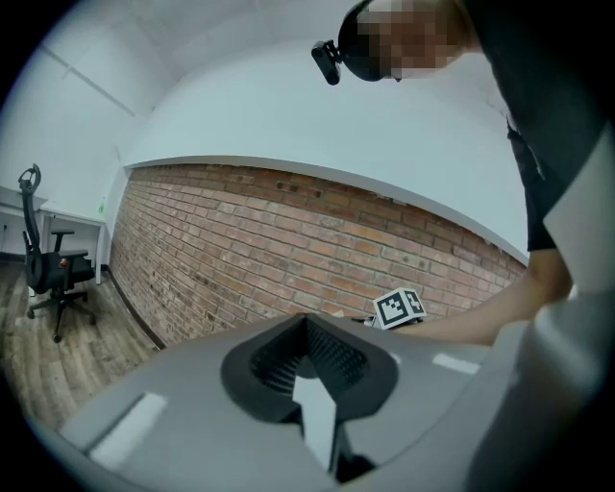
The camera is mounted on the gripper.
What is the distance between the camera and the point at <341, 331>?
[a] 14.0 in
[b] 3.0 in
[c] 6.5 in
b
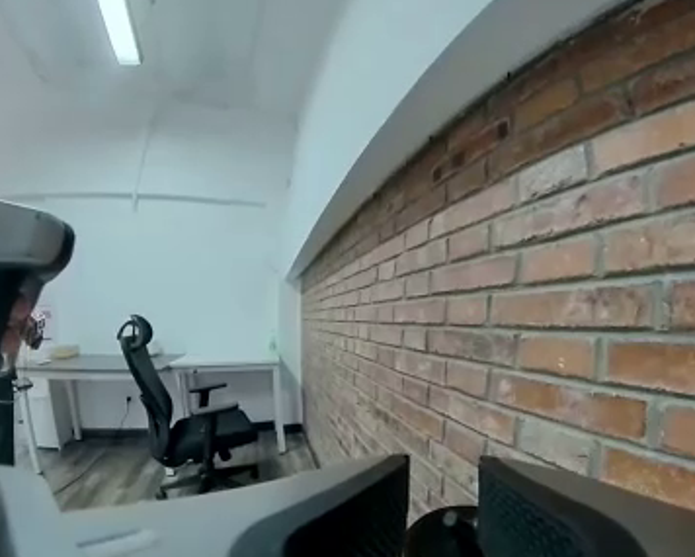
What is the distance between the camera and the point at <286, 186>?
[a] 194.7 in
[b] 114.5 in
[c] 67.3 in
b
